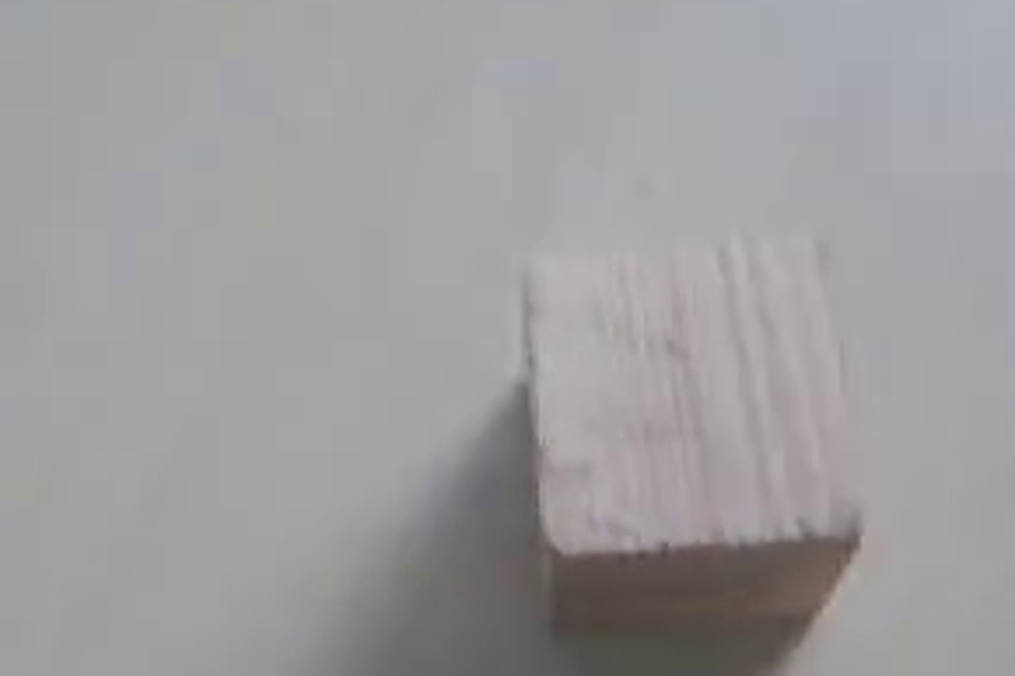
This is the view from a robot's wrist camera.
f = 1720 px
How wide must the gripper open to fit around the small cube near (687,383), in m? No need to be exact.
0.05 m
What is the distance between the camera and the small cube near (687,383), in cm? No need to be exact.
28 cm
